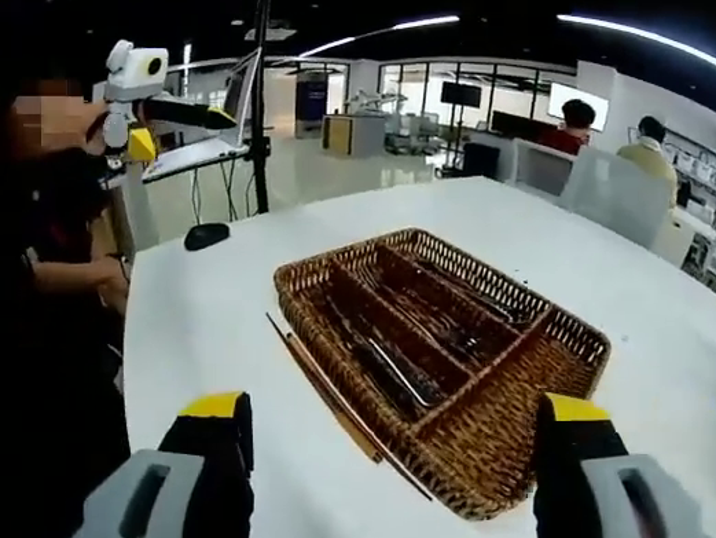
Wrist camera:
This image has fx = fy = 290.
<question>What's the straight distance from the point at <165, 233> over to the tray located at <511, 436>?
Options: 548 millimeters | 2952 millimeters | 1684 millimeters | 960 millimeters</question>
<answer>2952 millimeters</answer>
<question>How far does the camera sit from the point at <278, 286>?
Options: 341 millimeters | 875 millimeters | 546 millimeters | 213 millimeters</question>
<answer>341 millimeters</answer>
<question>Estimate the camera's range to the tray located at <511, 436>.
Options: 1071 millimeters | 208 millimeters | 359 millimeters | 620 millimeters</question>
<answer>208 millimeters</answer>
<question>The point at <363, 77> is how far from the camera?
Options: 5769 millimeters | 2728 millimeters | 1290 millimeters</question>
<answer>5769 millimeters</answer>
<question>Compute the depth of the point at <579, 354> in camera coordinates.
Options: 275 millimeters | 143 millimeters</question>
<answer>275 millimeters</answer>
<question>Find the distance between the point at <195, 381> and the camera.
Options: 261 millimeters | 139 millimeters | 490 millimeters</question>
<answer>261 millimeters</answer>
